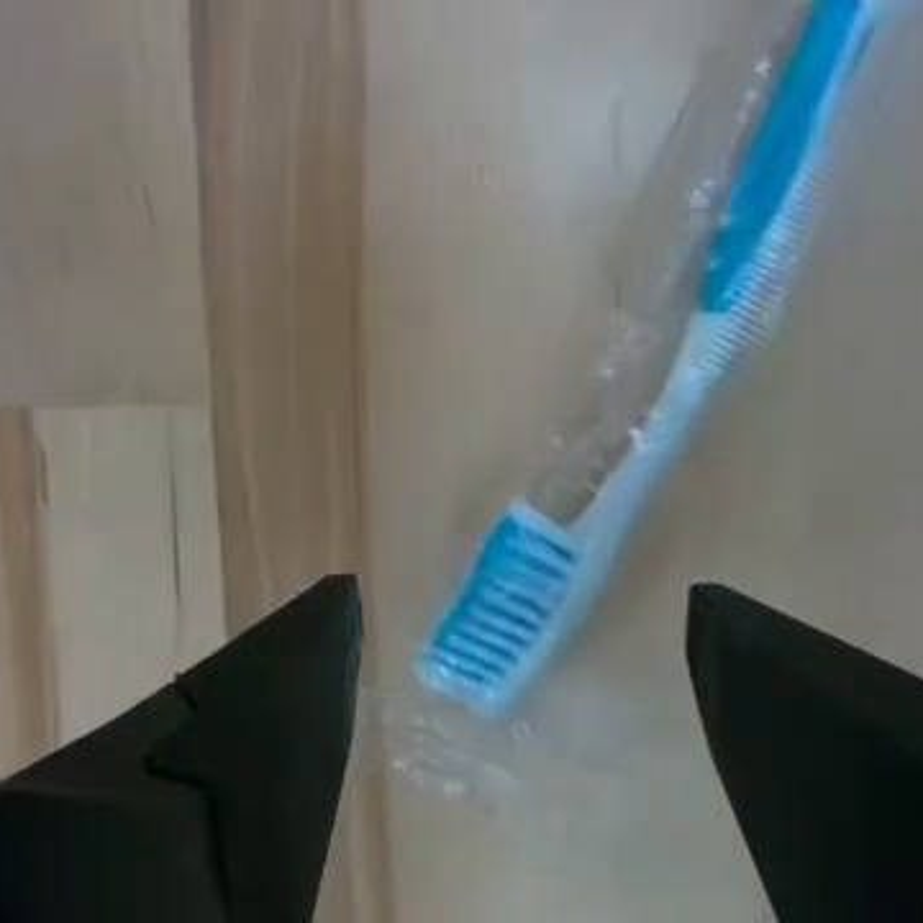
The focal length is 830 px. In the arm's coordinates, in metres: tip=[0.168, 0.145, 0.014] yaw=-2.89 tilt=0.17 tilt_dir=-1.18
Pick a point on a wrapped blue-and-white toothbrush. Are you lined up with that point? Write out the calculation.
Wrapped blue-and-white toothbrush: at (637, 488)
Where the gripper would land: (524, 598)
Offset right in the picture ≈ 0.015 m
Offset up in the picture ≈ 0.015 m
Picture right, in the arm's axes = (cos(yaw), sin(yaw)) = (cos(-2.89), sin(-2.89)) = (-0.969, -0.249)
Picture up, in the arm's axes = (-sin(yaw), cos(yaw)) = (0.249, -0.969)
Move = offset right * picture right + offset up * picture up = 0.015 * (-0.969, -0.249) + 0.015 * (0.249, -0.969) = (-0.011, -0.018) m
New position = tip + move = (0.168, 0.145) + (-0.011, -0.018) = (0.157, 0.127) m
Distance to move = sqrt((-0.011)^2 + (-0.018)^2) = 0.021 m
Lined up (within 0.02 m)? 0.021 >= 0.02, so no
